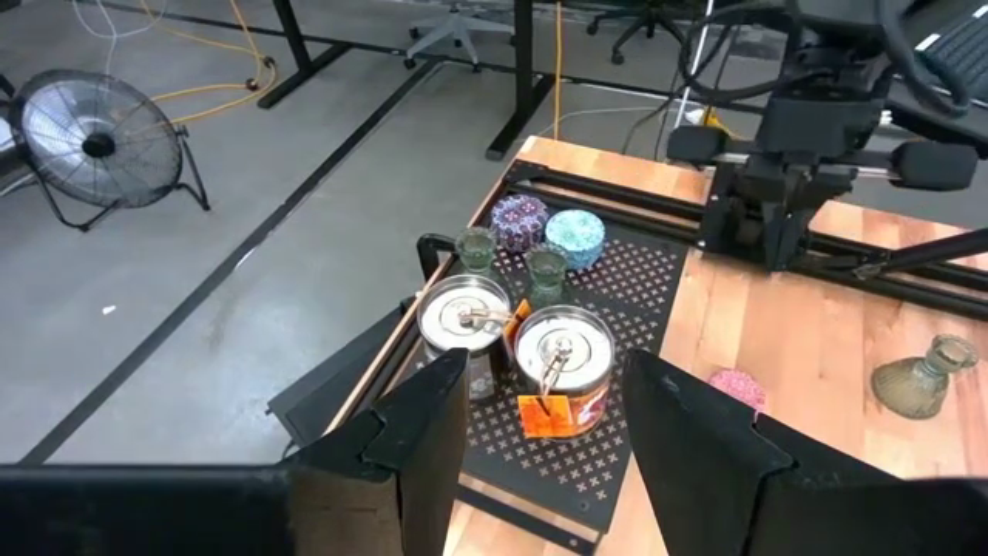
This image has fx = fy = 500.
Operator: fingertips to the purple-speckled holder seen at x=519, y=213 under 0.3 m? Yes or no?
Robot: No.
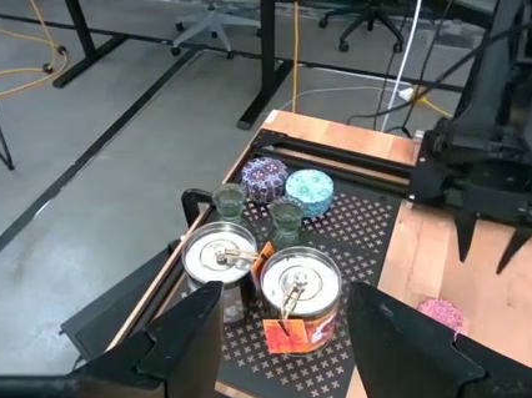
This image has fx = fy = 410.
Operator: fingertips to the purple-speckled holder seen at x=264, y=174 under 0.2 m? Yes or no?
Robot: No.
